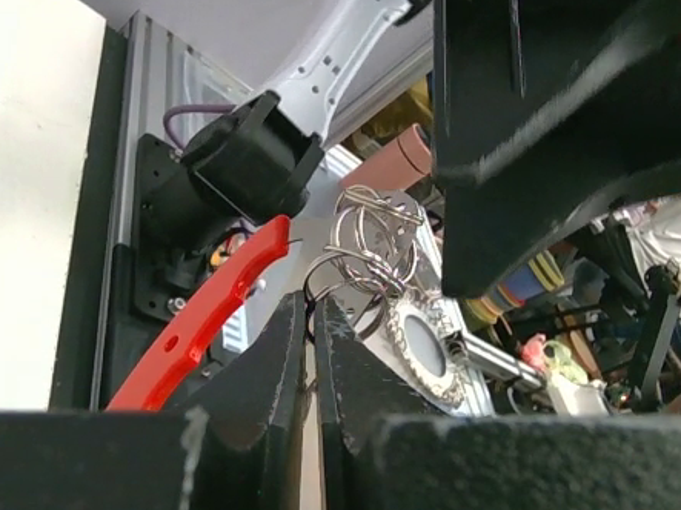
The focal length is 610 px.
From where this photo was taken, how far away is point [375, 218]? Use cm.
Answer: 17.2 centimetres
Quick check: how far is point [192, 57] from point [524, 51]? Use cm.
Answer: 58.6 centimetres
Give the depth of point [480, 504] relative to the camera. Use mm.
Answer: 32 millimetres
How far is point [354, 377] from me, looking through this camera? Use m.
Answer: 0.093 metres
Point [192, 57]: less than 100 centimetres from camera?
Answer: Yes
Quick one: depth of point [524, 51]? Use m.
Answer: 0.190 metres
